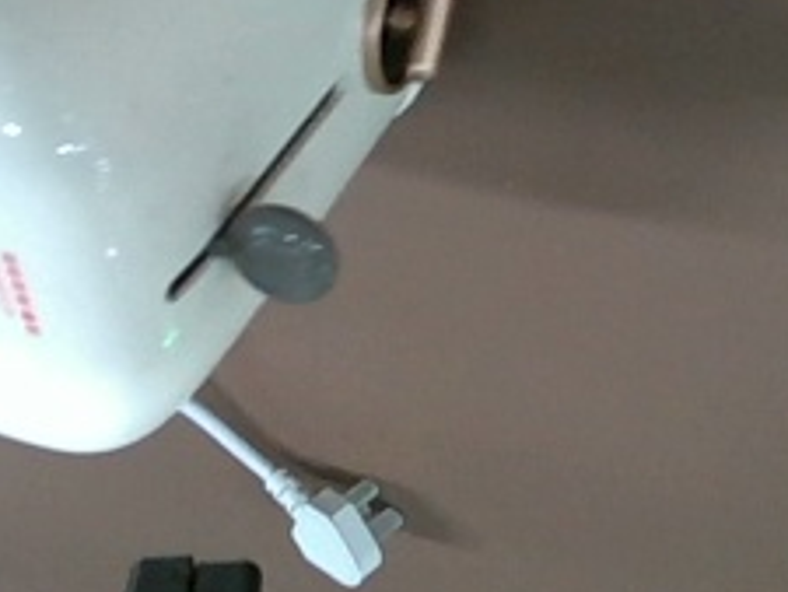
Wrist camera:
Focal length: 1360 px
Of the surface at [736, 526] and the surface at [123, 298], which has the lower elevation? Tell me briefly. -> The one that's lower is the surface at [736, 526].
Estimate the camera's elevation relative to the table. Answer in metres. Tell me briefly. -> The camera is 0.301m above the table.
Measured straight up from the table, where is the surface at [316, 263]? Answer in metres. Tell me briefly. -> The surface at [316, 263] is 0.131m above the table.
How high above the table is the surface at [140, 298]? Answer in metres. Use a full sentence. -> Measured up from the table, the surface at [140, 298] is at 0.153m.
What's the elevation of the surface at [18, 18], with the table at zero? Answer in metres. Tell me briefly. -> The surface at [18, 18] is 0.141m above the table.
